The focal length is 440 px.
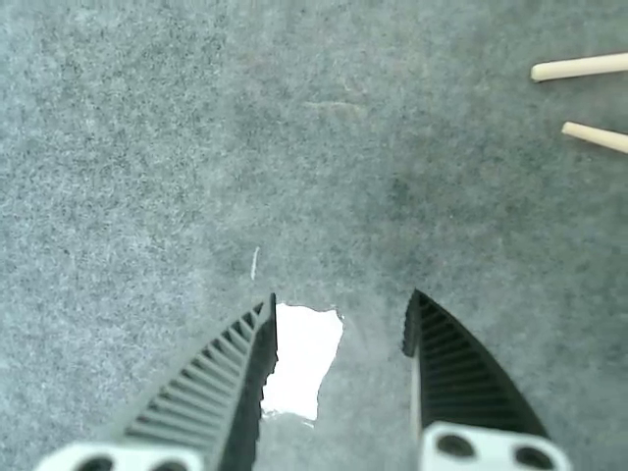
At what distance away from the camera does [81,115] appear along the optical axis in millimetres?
196

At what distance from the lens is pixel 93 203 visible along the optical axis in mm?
199

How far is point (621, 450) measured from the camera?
6.58 inches

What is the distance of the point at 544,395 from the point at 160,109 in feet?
0.632

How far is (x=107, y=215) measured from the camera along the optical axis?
0.649ft

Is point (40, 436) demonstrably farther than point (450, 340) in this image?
Yes

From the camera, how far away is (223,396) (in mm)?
89

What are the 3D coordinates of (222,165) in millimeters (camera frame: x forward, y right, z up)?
(186, -38, 30)

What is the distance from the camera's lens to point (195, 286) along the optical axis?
193 millimetres

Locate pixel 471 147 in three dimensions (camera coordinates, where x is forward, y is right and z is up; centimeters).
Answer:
(16.8, 6.0, 3.4)

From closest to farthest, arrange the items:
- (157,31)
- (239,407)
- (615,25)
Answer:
(239,407) < (615,25) < (157,31)

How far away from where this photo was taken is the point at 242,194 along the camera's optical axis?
0.186m

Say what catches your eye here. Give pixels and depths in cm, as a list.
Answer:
- white scrap (302, 358): 18.6 cm

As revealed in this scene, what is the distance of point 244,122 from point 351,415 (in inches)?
5.09

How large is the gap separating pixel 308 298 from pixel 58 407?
0.435 feet

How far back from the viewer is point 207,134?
0.186 meters

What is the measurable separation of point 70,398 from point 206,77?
160 mm

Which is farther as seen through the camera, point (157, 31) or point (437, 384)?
point (157, 31)
